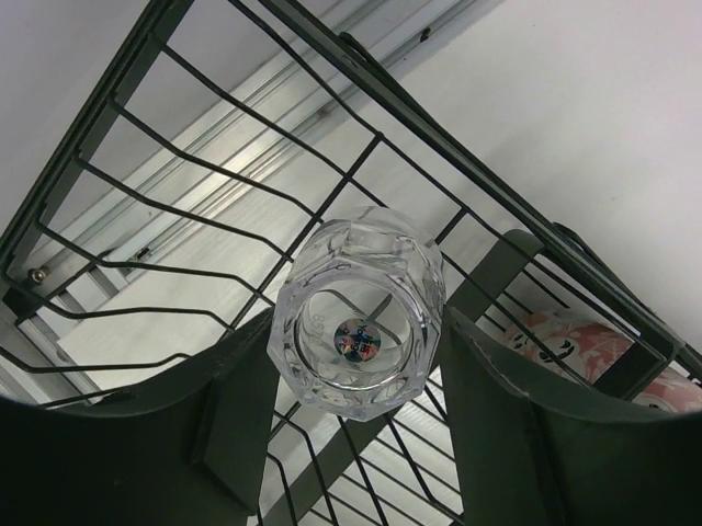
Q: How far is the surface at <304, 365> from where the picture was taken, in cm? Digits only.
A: 12.7
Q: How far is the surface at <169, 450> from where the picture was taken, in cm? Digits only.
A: 6.5
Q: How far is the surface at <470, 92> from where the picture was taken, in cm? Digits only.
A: 25.0
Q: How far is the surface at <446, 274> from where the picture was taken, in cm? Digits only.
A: 26.9
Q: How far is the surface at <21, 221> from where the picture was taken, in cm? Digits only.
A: 13.5
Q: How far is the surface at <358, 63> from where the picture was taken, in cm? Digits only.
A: 12.8
